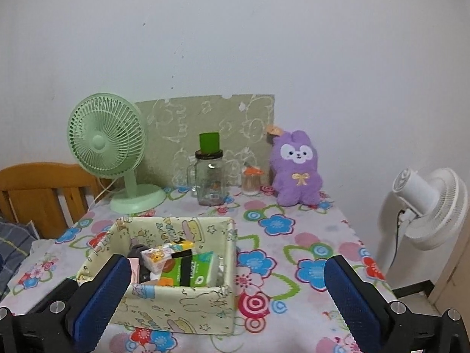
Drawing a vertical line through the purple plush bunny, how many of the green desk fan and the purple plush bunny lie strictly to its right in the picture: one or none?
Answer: none
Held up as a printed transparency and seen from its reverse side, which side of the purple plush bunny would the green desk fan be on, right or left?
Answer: right
